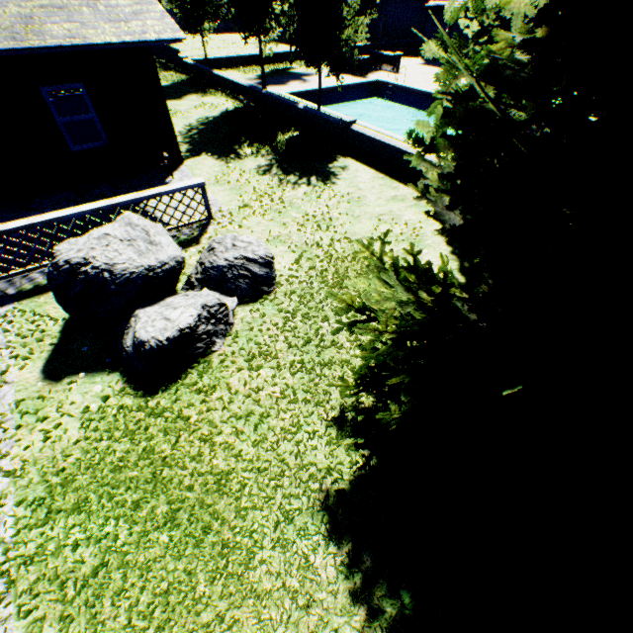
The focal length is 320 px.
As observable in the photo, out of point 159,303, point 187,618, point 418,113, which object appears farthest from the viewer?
point 418,113

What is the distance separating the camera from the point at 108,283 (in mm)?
5137

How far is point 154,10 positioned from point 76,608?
12.7 metres

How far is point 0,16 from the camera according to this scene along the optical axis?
7297mm

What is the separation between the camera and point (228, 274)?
615 centimetres

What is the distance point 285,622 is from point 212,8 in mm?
29445

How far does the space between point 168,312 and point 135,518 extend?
2.94 meters

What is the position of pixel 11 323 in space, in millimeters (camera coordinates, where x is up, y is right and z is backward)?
(-139, -5702, -5914)

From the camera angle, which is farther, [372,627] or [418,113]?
[418,113]

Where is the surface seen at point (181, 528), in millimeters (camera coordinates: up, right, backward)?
(-2425, -1543, -3617)

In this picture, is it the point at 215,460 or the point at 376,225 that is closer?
the point at 215,460

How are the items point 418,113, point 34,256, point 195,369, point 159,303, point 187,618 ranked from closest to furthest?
1. point 187,618
2. point 195,369
3. point 159,303
4. point 34,256
5. point 418,113

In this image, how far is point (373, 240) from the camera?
4305mm

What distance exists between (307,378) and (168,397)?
212 cm

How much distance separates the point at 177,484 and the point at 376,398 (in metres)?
2.82

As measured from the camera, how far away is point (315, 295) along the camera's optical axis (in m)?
6.45

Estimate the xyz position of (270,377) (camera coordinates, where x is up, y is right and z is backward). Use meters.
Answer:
(-0.97, -0.73, -5.04)

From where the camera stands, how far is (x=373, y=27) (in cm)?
3173

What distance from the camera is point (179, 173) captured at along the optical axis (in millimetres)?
10797

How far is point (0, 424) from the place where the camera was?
4500mm

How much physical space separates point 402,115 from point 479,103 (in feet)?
75.5

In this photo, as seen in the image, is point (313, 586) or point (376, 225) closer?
point (313, 586)

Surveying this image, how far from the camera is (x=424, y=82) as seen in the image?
2145 centimetres
